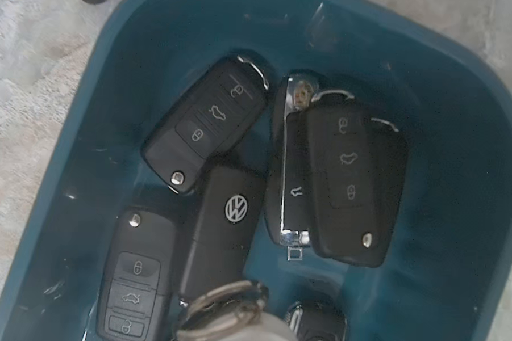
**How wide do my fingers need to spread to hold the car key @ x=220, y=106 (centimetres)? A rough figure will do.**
It's about 3 centimetres across.

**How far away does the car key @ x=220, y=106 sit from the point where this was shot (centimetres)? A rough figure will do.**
Its depth is about 19 centimetres.

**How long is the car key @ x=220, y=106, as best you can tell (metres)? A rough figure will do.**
Roughly 0.07 metres.

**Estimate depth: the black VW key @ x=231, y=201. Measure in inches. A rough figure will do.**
I'd estimate 7 inches.

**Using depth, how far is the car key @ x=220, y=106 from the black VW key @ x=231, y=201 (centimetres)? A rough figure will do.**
I get 4 centimetres.

